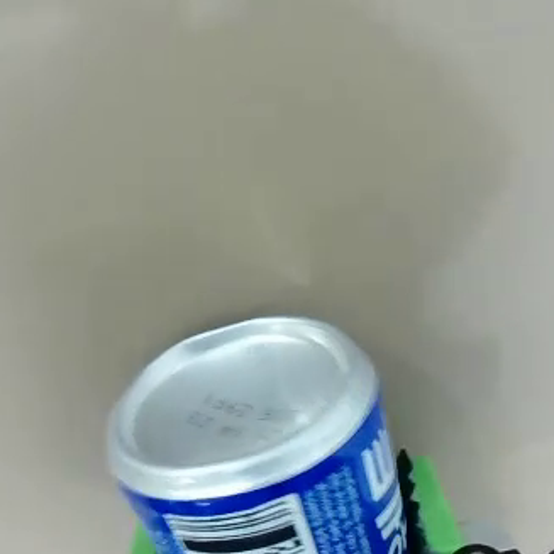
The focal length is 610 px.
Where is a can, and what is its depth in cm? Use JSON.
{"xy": [253, 454], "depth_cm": 9.4}
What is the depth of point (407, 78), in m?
0.116
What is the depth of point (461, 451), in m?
0.160
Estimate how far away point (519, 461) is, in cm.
16.5
